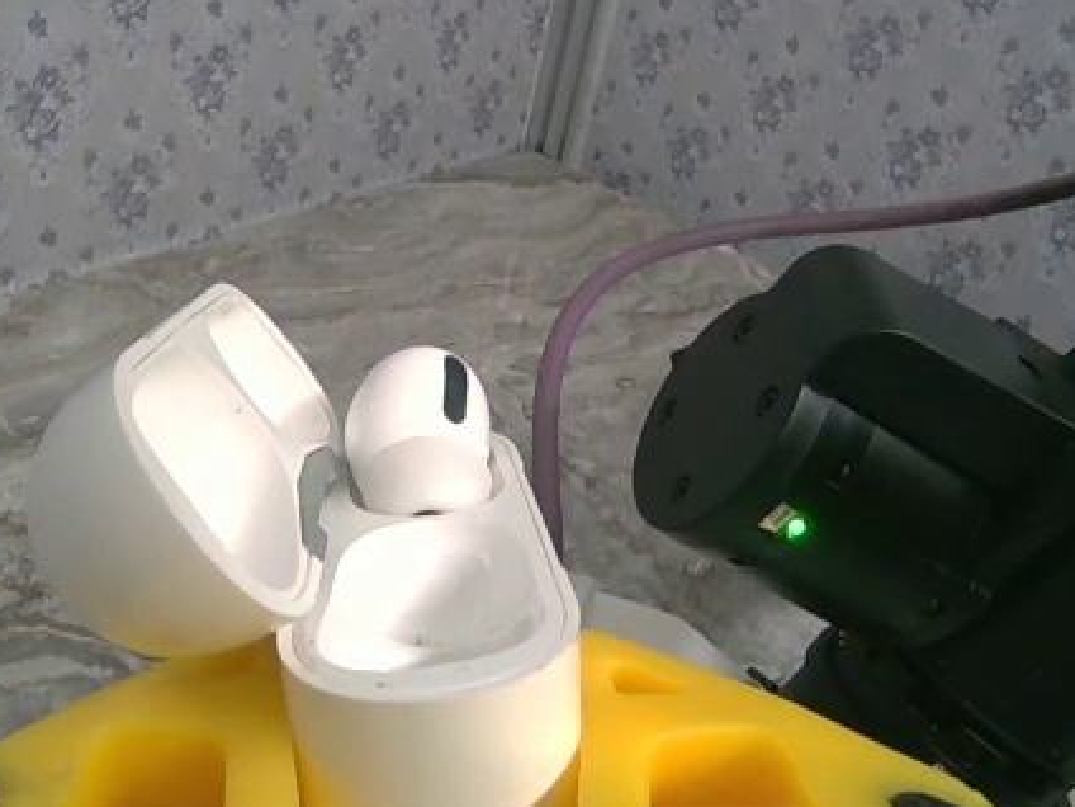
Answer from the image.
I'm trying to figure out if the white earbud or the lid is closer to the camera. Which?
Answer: the lid
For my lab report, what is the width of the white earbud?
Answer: approximately 0.5 inches
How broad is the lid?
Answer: approximately 0.8 inches
